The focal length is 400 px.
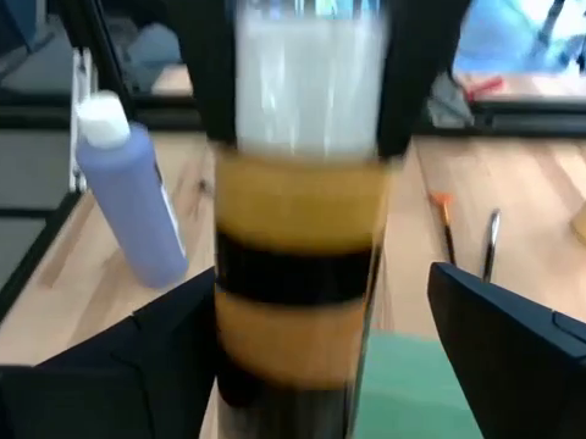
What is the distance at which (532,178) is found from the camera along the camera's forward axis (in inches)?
17.17

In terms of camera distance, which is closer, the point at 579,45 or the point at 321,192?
the point at 321,192

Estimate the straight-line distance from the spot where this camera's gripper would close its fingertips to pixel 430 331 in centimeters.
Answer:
23.6

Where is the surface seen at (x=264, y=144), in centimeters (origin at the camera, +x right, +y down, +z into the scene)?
(-0.5, -1.2, 6.5)

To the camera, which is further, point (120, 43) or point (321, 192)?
point (120, 43)

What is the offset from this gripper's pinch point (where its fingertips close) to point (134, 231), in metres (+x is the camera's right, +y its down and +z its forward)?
(-0.130, -0.009, 0.188)

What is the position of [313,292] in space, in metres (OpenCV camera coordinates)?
(0.004, 0.013, 0.069)

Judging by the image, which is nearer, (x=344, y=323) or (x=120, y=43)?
(x=344, y=323)

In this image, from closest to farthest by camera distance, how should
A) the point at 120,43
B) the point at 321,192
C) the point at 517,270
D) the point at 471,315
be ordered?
the point at 321,192 < the point at 471,315 < the point at 517,270 < the point at 120,43

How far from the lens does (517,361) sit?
2.81 inches

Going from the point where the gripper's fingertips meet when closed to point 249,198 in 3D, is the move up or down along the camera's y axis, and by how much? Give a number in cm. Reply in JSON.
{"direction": "up", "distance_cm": 2.1}

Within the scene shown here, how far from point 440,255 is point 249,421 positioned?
319mm

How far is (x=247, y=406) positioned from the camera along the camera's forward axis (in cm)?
8.1

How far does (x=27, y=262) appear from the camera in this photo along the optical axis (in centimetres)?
37.1

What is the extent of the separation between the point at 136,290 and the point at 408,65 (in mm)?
334

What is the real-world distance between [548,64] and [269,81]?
2950 mm

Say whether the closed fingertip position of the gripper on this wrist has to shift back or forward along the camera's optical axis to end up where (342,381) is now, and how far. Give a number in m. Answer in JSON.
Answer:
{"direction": "back", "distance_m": 0.031}

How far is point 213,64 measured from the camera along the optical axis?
0.214 ft

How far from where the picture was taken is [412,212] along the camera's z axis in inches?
15.93

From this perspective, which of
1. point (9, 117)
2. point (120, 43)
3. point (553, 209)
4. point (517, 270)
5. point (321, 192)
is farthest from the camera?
point (9, 117)

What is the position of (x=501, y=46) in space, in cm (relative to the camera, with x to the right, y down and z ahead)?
(137.5, -114.1, 255.7)

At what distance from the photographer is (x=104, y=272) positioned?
361 mm

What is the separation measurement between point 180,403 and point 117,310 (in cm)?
29.2

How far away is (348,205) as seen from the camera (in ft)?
0.213

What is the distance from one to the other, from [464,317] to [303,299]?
42mm

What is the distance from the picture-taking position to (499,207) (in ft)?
1.330

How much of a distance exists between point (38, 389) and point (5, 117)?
621mm
